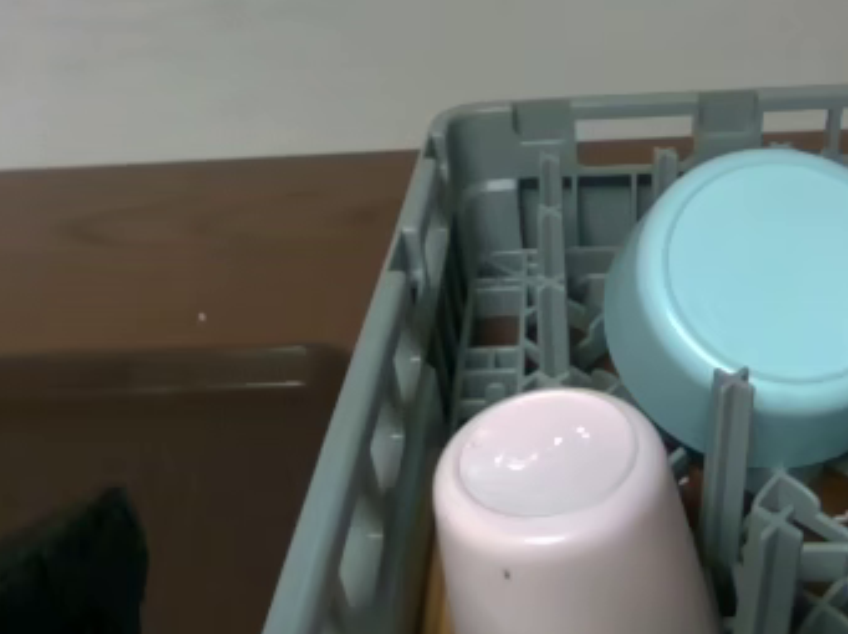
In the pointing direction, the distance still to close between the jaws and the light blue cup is 16.9 centimetres.
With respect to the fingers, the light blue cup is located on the right.
